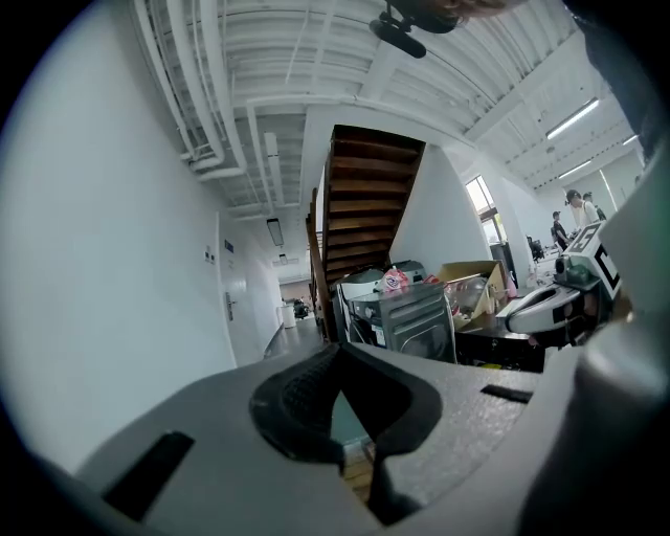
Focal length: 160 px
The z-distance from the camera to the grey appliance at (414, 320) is 0.831 m.
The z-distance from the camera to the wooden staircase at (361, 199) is 2.047 m.
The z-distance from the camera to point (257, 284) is 3.139 m.
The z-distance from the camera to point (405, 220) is 2.278 m.
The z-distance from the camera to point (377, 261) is 2.950 m.
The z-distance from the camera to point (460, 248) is 1.584 m.
